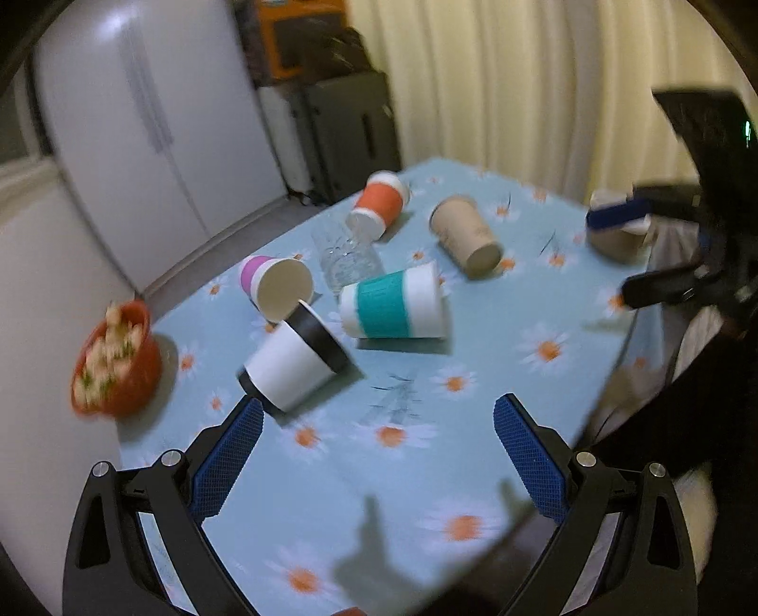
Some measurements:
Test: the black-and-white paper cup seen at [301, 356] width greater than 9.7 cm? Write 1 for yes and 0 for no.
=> 0
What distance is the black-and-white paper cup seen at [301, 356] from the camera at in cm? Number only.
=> 23.3
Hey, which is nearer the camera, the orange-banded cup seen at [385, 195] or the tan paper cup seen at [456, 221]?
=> tan paper cup
